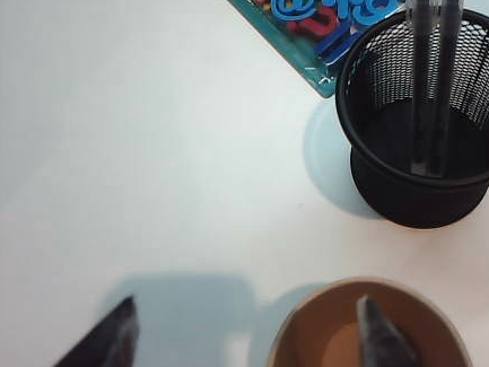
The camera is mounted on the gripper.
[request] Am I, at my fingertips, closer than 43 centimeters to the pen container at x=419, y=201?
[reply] Yes
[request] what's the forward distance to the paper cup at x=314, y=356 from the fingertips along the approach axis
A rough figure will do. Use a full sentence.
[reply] The paper cup at x=314, y=356 lies ahead of the gripper tips, along the gripper axis, by 10 centimeters.
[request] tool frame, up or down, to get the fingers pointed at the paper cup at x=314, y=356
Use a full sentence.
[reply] For pointing at the paper cup at x=314, y=356, the required vertical shift in gripper coordinates is down.
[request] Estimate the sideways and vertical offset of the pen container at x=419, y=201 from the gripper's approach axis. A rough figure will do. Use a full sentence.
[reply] Aligning the claw with the pen container at x=419, y=201 in the gripper frame takes 7 centimeters to the right and 9 centimeters down.
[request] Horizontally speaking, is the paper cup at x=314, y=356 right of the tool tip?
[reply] Yes
